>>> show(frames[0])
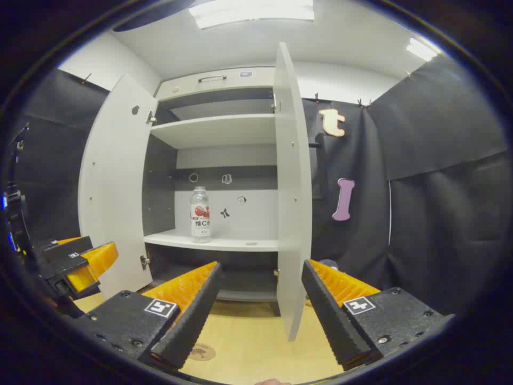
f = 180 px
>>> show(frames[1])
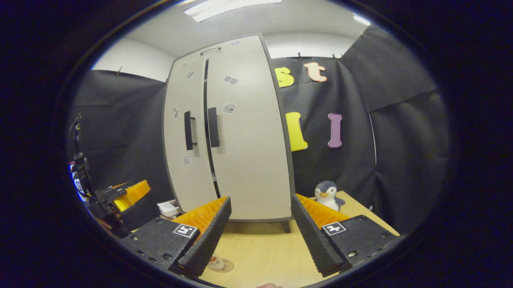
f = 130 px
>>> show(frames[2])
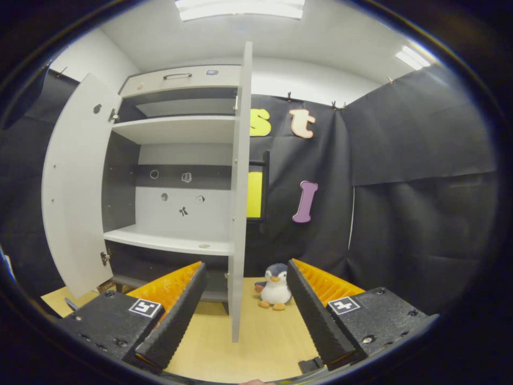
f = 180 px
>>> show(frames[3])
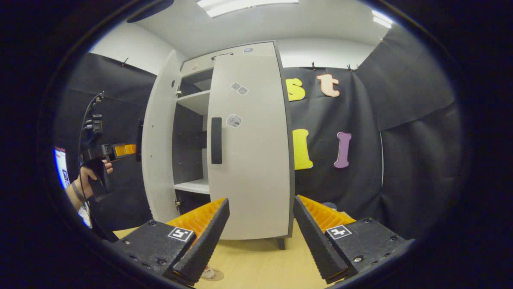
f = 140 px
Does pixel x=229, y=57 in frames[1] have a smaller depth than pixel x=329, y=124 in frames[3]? Yep
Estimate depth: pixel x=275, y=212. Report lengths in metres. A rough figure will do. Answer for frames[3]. Around 0.40 m
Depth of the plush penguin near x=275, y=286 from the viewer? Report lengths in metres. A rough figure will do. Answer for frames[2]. Around 0.62 m
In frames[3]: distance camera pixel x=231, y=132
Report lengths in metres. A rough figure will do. Around 0.43 m
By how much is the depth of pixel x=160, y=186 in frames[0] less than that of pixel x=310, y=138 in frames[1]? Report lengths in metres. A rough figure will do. 0.23 m
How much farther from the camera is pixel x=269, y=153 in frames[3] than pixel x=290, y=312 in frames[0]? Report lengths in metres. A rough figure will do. 0.16 m
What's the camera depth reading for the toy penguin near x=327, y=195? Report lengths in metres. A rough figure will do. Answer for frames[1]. Around 0.51 m
